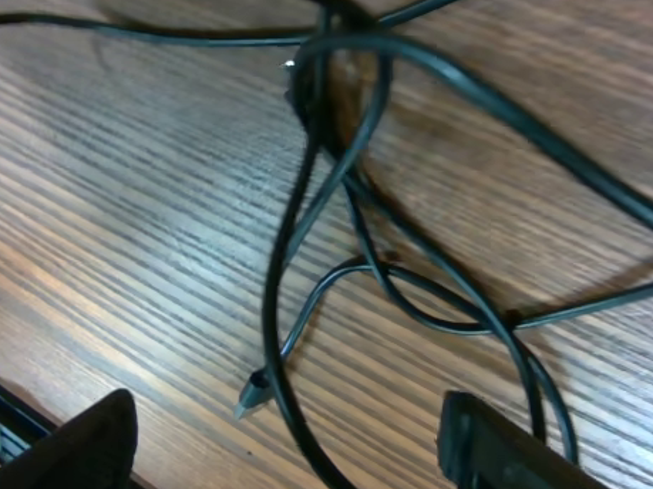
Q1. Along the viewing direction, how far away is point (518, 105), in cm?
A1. 11.0cm.

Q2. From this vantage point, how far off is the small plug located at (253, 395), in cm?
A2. Approximately 18.7cm.

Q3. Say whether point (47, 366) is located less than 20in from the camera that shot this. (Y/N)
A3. Y

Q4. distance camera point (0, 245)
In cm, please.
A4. 22.5cm.

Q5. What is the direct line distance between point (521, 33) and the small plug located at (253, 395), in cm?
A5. approx 15.5cm

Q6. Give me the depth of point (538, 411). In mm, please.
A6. 139mm.

